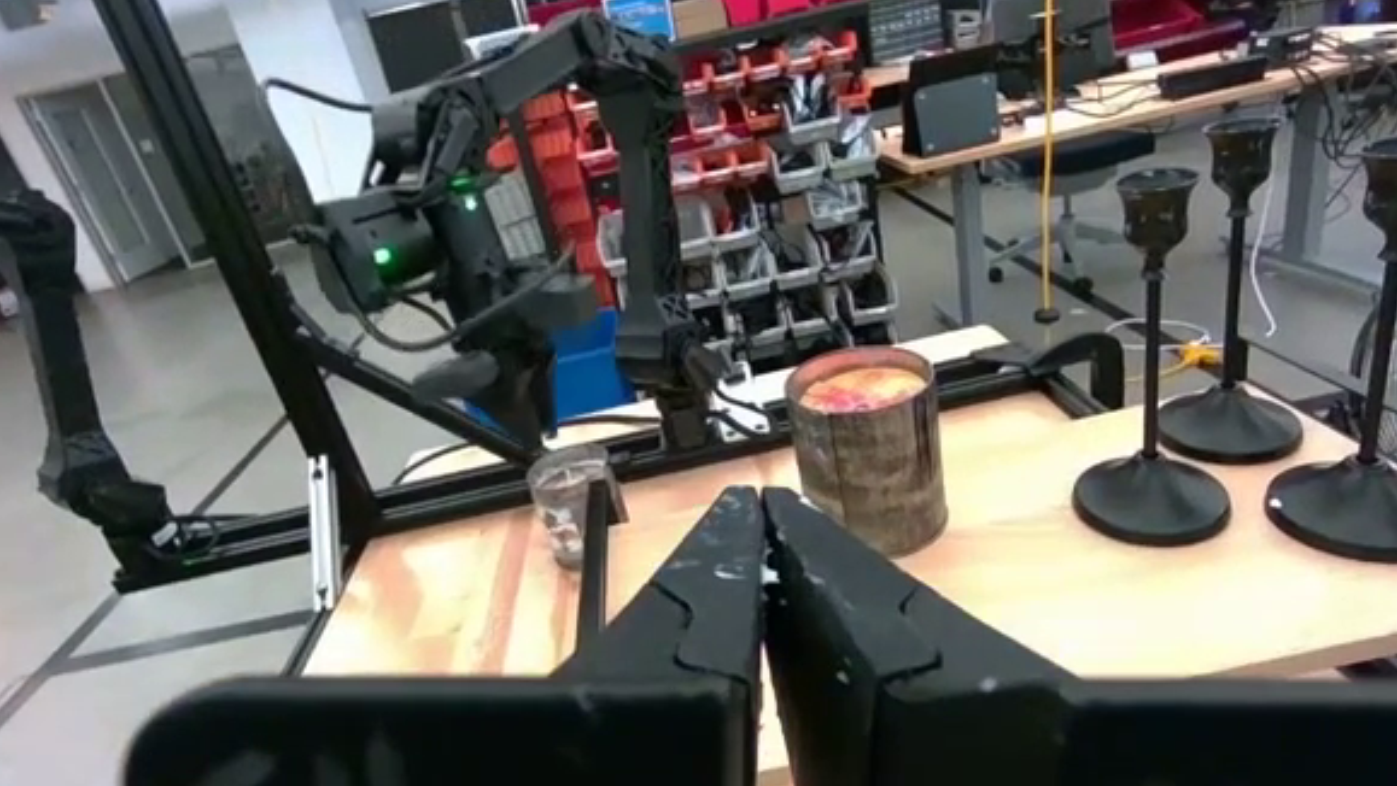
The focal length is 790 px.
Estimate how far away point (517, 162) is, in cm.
284.0
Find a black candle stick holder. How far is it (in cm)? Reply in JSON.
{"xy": [1222, 425], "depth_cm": 42.1}
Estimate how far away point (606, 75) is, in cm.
70.5
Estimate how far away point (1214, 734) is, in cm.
3.6
